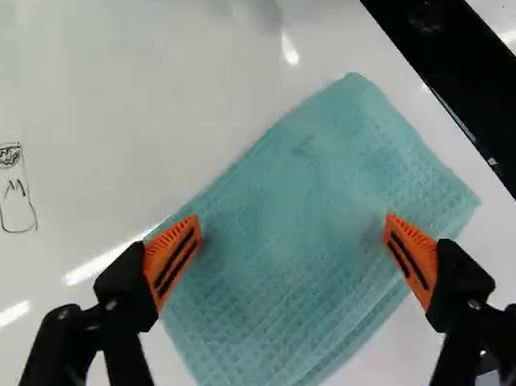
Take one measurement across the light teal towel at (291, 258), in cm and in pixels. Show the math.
Physical span: about 25.1 cm
Opposite edges: (181, 355), (423, 144)
Apparent span = sqrt((423 - 181)^2 + (355 - 144)^2) = 321 px
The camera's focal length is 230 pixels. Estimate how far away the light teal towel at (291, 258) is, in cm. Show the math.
Distance = focal length * physical span / apparent span = 230 * 25.1 / 321 = 18.0 cm
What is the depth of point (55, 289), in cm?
18.8
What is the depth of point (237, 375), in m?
0.166
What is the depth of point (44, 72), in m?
0.227
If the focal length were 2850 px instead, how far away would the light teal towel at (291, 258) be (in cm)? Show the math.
Distance = focal length * physical span / apparent span = 2850 * 25.1 / 321 = 222.9 cm
